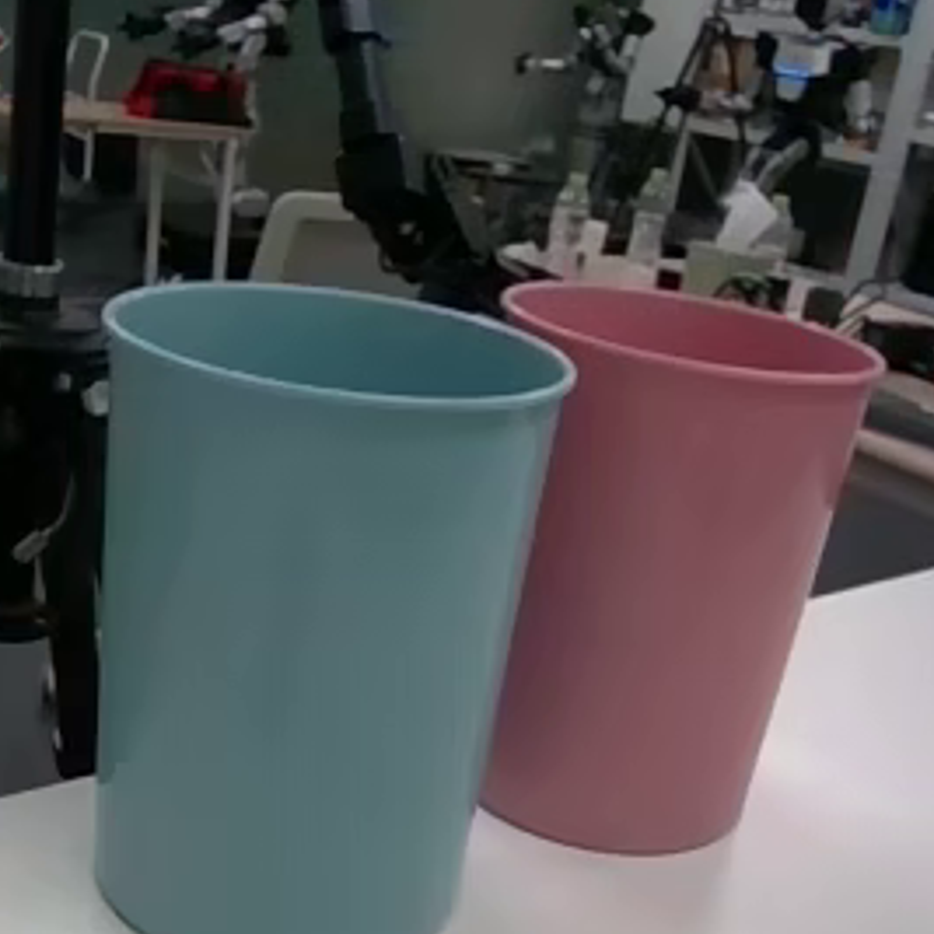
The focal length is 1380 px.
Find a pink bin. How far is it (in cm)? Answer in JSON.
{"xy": [690, 498], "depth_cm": 53.8}
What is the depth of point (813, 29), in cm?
581.1
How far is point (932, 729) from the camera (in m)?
0.78
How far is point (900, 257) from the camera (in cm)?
746.0
